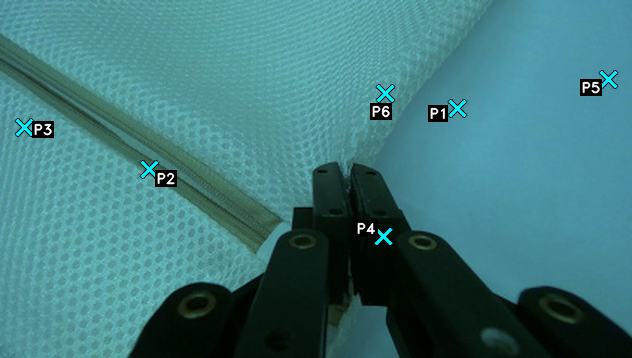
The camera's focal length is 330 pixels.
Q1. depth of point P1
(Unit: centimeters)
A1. 15.6cm

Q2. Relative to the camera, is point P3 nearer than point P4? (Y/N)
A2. N

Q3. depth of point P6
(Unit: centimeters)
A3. 10.7cm

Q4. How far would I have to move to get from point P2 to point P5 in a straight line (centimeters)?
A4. 21.0cm

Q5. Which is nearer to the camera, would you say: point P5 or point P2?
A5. point P2

